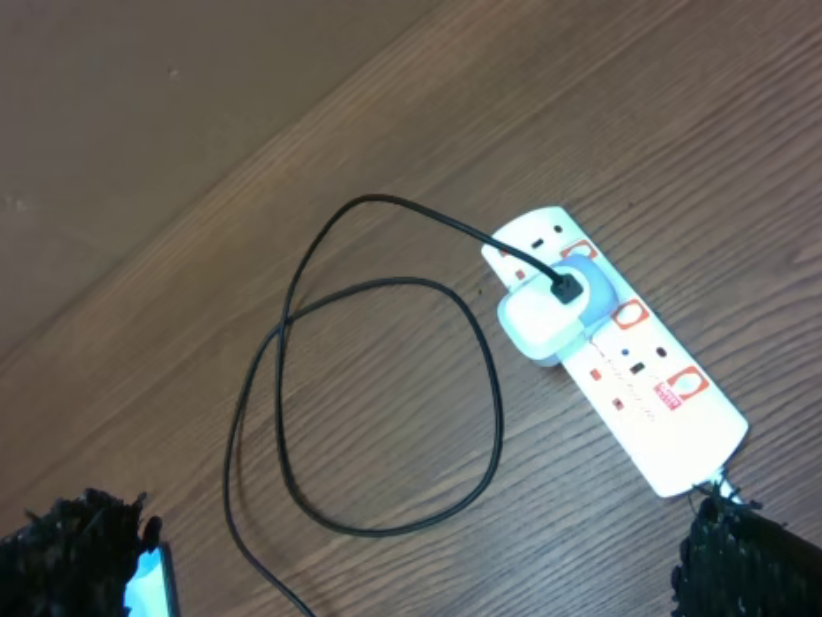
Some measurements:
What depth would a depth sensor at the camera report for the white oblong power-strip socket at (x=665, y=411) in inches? 13.1 inches.
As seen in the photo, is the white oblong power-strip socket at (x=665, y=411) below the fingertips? No.
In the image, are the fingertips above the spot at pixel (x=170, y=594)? Yes.
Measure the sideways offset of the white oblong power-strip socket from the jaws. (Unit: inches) Right 5.7 inches.
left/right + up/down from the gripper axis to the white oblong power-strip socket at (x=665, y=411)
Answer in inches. Right 5.7 inches, then down 4.6 inches.
